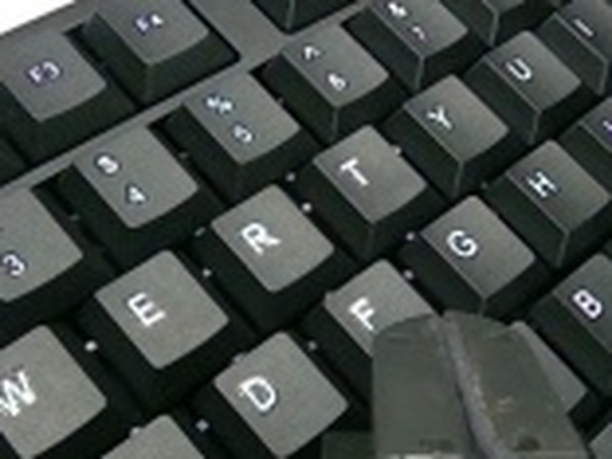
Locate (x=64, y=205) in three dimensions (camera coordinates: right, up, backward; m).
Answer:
(-0.034, 0.003, -0.126)

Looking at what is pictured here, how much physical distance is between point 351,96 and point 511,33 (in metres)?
0.038

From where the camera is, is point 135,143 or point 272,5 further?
point 272,5

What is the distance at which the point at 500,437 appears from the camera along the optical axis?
73mm

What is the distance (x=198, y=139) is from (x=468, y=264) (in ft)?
0.146

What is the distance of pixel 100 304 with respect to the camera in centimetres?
11.3

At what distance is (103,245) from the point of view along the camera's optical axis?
0.122m

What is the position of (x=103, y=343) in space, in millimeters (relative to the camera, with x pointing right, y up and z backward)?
(-26, -15, -114)

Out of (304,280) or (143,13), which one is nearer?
(304,280)

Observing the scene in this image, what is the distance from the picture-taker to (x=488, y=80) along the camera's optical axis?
14.6 cm

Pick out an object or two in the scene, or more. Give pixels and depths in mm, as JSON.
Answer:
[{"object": "keys", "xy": [327, 186], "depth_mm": 129}]

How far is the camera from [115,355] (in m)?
0.112

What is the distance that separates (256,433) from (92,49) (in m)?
0.070

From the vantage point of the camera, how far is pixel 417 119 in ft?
0.449

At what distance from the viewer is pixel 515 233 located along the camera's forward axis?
0.131m

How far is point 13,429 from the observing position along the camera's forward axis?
103 millimetres

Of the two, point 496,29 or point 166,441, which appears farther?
point 496,29

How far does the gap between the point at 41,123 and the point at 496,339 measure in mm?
74
